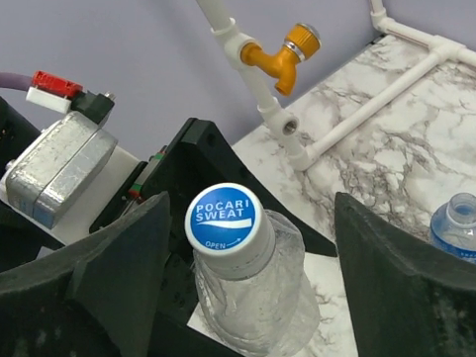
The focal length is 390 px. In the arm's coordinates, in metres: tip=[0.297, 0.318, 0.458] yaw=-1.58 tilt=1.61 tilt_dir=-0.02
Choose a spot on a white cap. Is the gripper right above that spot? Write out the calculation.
White cap: at (229, 228)
Going straight down, the gripper lands at: (251, 202)
Gap right in the image ≈ -0.008 m
Gap up in the image ≈ -0.010 m
Image right, in the arm's axes = (cos(yaw), sin(yaw)) = (cos(-1.58), sin(-1.58)) = (-0.009, -1.000)
Image up, in the arm's axes = (-sin(yaw), cos(yaw)) = (1.000, -0.009)
Move = gap right · image right + gap up · image up = -0.008 · (-0.009, -1.000) + (-0.010) · (1.000, -0.009) = (-0.010, 0.008) m
Goal = tip + move = (0.297, 0.318) + (-0.010, 0.008) = (0.287, 0.326) m
Distance to move = √((-0.010)² + 0.008²) = 0.013 m
Lined up (within 0.02 m)? 0.013 < 0.02, so yes
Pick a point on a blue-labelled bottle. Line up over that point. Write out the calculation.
Blue-labelled bottle: at (464, 230)
Going straight down, the gripper lands at: (251, 202)
Gap right in the image ≈ 0.113 m
Gap up in the image ≈ 0.105 m (measured in the arm's xy plane; from this camera angle, the point appears below the landing spot)
Image right, in the arm's axes = (cos(yaw), sin(yaw)) = (cos(-1.58), sin(-1.58)) = (-0.009, -1.000)
Image up, in the arm's axes = (-sin(yaw), cos(yaw)) = (1.000, -0.009)
Move = gap right · image right + gap up · image up = 0.113 · (-0.009, -1.000) + 0.105 · (1.000, -0.009) = (0.104, -0.114) m
Goal = tip + move = (0.297, 0.318) + (0.104, -0.114) = (0.401, 0.204) m
Distance to move = √(0.104² + (-0.114)²) = 0.154 m
Lined up before the move (within 0.02 m)? 0.154 ≥ 0.02, so no
